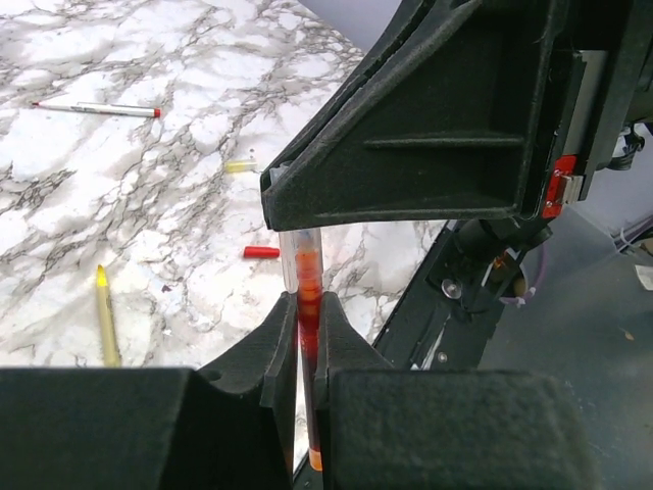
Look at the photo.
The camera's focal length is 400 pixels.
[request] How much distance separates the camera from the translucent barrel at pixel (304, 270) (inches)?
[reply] It's roughly 5.4in from the lens.
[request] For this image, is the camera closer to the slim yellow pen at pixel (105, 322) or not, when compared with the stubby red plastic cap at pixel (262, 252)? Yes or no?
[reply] yes
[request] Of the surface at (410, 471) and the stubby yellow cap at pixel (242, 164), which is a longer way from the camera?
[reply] It's the stubby yellow cap at pixel (242, 164).
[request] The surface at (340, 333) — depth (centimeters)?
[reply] It's 10.1cm away.
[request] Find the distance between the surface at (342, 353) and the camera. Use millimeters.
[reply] Roughly 87mm.
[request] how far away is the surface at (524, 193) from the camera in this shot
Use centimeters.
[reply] It's roughly 12.6cm from the lens.
